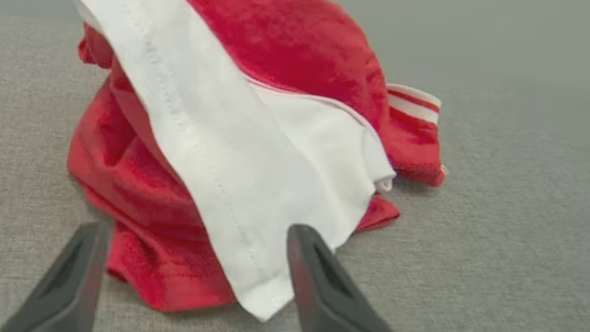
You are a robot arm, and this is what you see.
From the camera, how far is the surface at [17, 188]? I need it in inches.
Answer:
7.1
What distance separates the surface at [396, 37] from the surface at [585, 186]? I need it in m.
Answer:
0.501
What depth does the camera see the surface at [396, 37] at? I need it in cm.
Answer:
77.9
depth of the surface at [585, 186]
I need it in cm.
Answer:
32.6
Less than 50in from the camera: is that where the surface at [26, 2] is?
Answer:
Yes
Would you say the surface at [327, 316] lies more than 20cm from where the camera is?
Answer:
No
